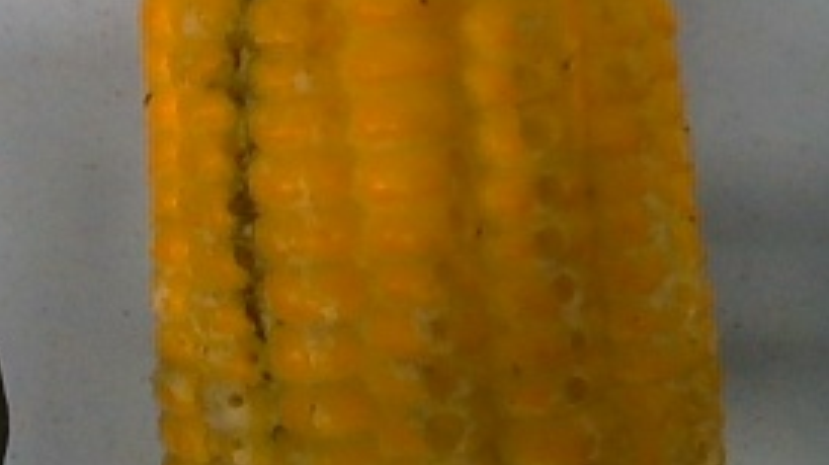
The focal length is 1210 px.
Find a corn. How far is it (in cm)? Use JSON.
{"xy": [444, 420], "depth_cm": 8.5}
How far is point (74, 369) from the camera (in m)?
0.13
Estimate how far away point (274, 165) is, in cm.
8.8
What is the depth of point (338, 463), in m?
0.09
